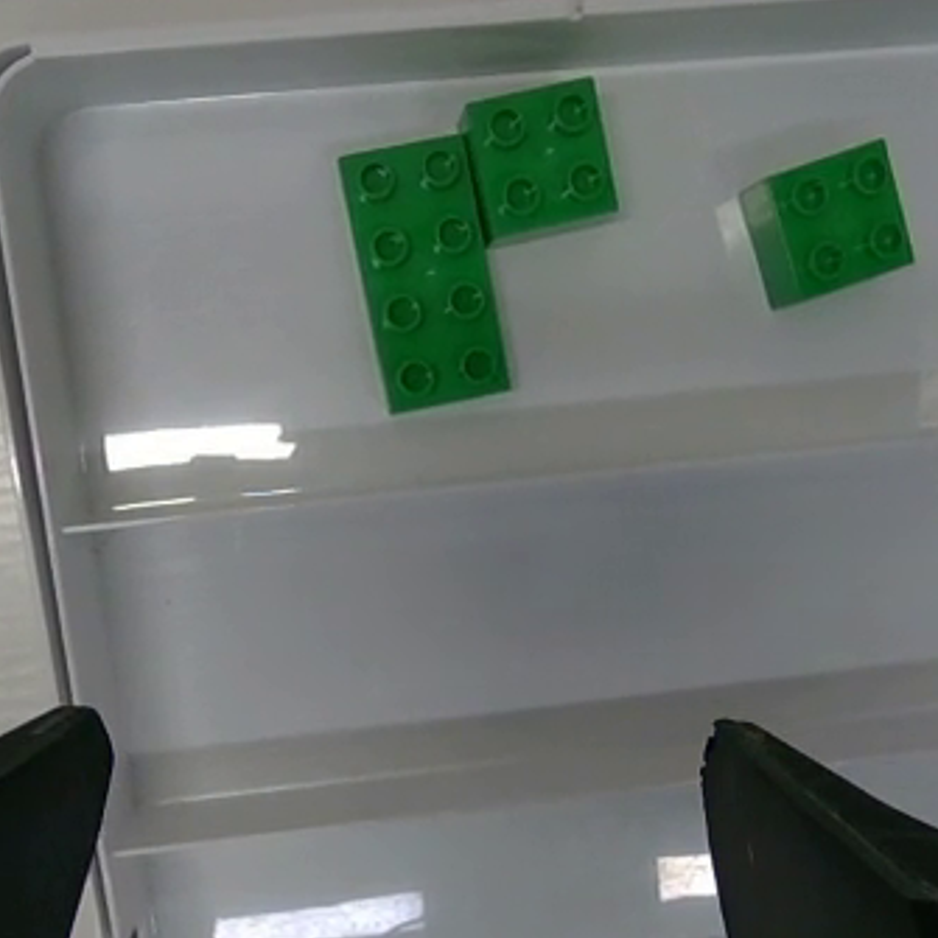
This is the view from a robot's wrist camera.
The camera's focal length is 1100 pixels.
When the green brick seen at column 827, row 222 is pulled away from the small green four-stud lego seen at column 541, row 166, which side of the green brick seen at column 827, row 222 goes last, right or left? left
If the green brick seen at column 827, row 222 had to be moved to sit on the centre marker, should it go left or right? left
